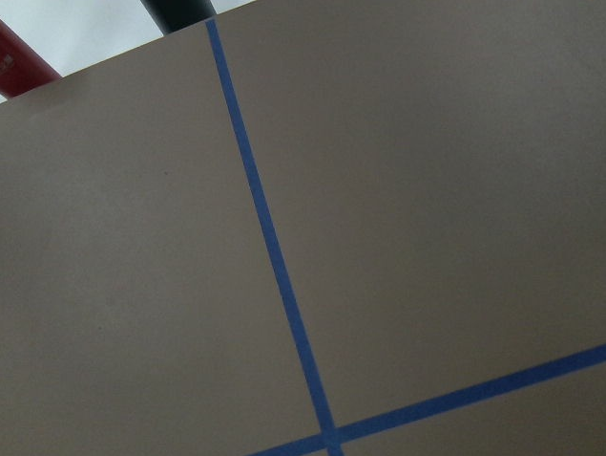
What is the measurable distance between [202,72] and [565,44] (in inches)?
12.30

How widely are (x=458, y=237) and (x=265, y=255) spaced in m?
0.144

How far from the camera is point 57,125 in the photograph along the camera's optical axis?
17.17 inches

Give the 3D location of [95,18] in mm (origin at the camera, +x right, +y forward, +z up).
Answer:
(-282, 604, 284)

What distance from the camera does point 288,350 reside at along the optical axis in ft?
1.043

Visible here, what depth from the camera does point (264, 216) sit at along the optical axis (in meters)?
0.356

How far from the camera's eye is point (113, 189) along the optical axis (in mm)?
396

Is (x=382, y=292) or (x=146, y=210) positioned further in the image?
(x=146, y=210)

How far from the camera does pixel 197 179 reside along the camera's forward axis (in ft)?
1.253

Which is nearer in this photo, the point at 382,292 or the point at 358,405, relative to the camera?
the point at 358,405

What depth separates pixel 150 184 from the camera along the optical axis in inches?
15.35

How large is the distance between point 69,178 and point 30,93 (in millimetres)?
123

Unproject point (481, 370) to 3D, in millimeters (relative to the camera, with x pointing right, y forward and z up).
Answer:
(116, 288, -93)

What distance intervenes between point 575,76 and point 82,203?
424 mm

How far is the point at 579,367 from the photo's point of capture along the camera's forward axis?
0.277 m

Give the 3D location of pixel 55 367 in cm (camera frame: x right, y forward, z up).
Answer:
(-19.6, 35.1, -11.1)

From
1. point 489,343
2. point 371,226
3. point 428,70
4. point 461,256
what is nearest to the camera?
point 489,343

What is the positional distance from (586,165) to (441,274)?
0.432 feet

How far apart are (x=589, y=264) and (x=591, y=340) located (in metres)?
0.051

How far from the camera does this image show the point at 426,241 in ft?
1.062

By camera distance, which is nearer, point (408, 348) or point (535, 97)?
point (408, 348)

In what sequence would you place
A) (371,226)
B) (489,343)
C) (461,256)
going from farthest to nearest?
(371,226), (461,256), (489,343)

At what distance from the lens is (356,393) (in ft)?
0.982
